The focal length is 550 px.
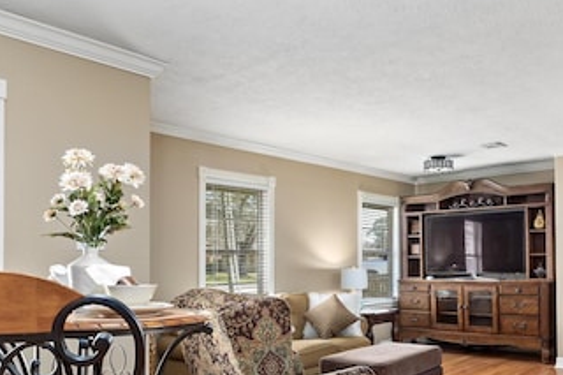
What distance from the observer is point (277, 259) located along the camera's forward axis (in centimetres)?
575

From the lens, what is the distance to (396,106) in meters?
4.21

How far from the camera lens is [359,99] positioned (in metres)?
4.06

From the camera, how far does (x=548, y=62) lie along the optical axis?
3.24m

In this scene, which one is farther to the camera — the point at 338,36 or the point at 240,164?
the point at 240,164

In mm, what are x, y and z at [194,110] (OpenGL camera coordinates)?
(-651, 578, -4436)

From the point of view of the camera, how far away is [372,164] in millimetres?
6654

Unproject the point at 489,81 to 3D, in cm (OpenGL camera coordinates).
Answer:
(137, 68, -360)

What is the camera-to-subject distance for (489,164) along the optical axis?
6.59 m

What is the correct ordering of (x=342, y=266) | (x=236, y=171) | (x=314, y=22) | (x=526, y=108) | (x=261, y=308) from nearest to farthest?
(x=261, y=308) < (x=314, y=22) < (x=526, y=108) < (x=236, y=171) < (x=342, y=266)

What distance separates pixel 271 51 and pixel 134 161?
3.27 feet

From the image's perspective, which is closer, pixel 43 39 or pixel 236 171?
pixel 43 39

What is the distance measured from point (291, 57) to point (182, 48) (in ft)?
1.99

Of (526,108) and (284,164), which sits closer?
(526,108)

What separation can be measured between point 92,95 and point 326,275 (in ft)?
12.4

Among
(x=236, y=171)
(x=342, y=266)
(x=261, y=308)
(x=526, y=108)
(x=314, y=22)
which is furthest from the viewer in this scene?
(x=342, y=266)

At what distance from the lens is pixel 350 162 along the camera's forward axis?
654cm

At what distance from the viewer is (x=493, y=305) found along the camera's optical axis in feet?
20.0

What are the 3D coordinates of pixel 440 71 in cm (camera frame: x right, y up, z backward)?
(99, 71, -344)

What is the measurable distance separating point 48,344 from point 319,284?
16.9 feet

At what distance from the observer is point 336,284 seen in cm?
641

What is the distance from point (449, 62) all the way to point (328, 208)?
10.8 feet

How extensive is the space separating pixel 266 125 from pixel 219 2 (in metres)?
2.24
